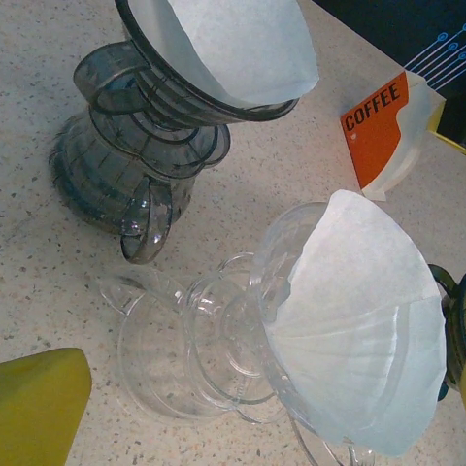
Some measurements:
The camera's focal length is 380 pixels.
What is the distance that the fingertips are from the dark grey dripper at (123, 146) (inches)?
6.6
